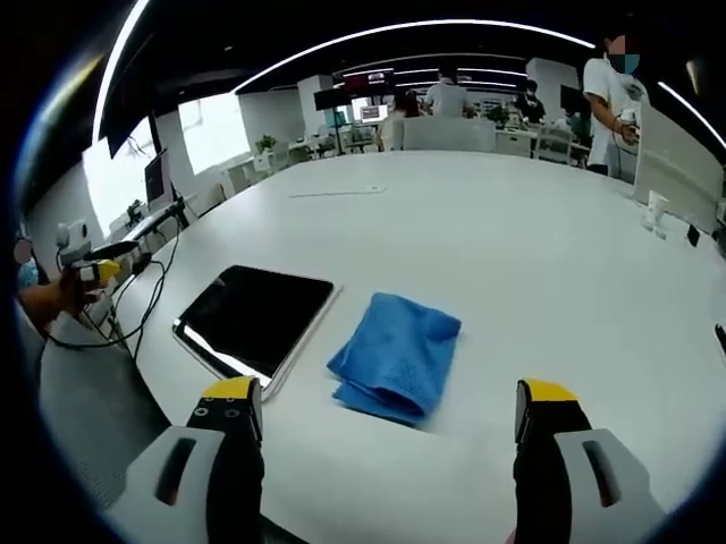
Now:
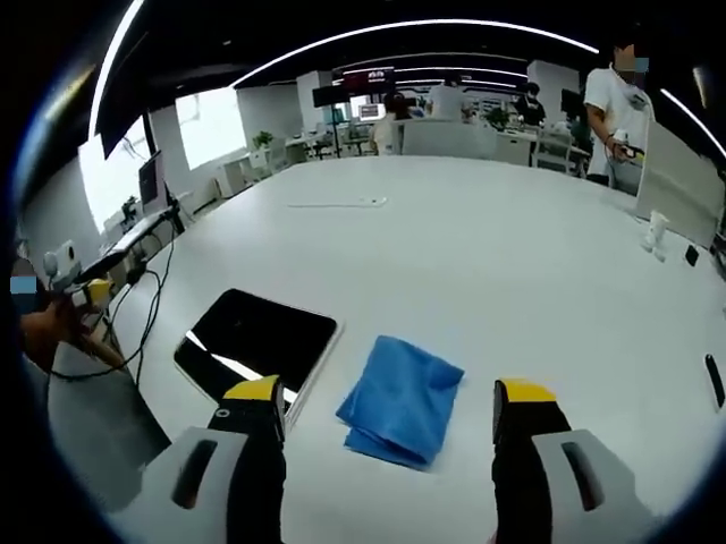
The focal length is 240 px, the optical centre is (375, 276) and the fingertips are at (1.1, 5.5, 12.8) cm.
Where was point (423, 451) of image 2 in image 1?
[420, 402]
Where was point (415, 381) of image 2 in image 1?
[412, 334]
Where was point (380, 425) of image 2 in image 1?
[374, 377]
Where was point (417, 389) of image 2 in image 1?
[414, 341]
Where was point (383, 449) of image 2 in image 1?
[376, 403]
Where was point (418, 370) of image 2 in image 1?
[414, 323]
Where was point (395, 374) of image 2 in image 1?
[391, 328]
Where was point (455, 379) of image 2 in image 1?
[453, 331]
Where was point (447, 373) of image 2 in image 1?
[445, 325]
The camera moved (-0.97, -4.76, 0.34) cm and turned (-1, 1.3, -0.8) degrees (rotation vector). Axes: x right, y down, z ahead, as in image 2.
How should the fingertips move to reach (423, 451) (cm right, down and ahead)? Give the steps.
In image 1: (420, 402)
Lens distortion: too large to triangulate
Depth by eye ≈ 13.7 cm
Right of the camera ≈ 3.5 cm
Down from the camera ≈ 12.7 cm
Offset = (right, down, depth) - fingertips = (3.5, 12.7, 13.7) - (1.1, 5.5, 12.8) = (2.4, 7.2, 0.9) cm
Between the fingers? no
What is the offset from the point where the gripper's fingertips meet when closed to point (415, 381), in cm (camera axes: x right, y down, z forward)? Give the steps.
In image 1: (412, 334)
Lens distortion: too large to triangulate
Depth by eye ≈ 18.8 cm
Right of the camera ≈ 3.4 cm
Down from the camera ≈ 8.9 cm
Offset = (right, down, depth) - fingertips = (3.4, 8.9, 18.8) - (1.1, 5.5, 12.8) = (2.3, 3.4, 6.0) cm
Between the fingers? no
